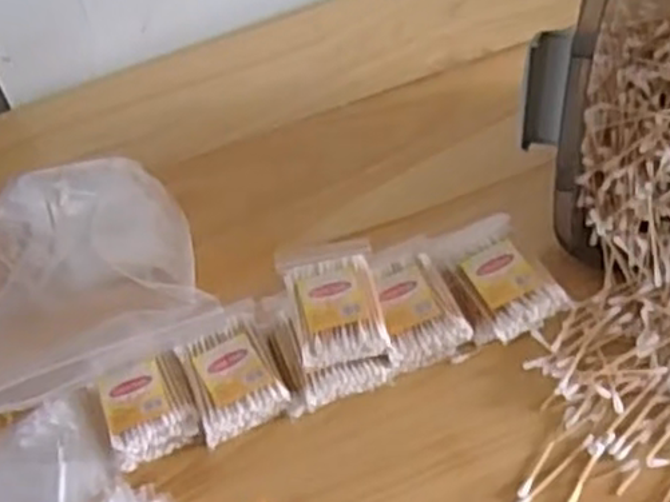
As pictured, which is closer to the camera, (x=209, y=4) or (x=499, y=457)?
(x=499, y=457)

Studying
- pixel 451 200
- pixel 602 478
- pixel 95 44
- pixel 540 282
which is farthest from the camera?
pixel 95 44

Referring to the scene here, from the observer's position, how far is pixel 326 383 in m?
0.575

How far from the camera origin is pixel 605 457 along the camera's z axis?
0.559m

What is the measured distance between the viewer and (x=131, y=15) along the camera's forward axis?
2.667 ft

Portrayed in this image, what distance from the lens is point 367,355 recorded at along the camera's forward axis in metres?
0.575

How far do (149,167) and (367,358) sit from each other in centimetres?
26.4

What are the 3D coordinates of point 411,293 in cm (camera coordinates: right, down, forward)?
(5.1, 2.8, 60.5)

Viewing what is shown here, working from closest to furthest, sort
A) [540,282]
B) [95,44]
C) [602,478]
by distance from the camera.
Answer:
1. [602,478]
2. [540,282]
3. [95,44]

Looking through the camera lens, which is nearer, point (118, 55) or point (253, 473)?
point (253, 473)

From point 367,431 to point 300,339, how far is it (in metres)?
0.076

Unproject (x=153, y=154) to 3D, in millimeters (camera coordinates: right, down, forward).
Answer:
(-150, -80, 738)

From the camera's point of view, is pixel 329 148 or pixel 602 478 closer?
pixel 602 478

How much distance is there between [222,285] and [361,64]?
255 millimetres

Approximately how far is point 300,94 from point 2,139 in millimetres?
262

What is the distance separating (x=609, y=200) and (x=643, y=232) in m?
0.032

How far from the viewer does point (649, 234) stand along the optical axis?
621mm

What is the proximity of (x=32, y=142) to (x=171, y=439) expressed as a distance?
1.105ft

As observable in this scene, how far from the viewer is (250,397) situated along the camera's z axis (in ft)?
1.872

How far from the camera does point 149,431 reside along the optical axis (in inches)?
22.32

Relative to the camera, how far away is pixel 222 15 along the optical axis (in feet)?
2.784

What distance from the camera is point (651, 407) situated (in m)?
0.572

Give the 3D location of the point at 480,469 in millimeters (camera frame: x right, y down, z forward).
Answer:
(92, 137, 563)
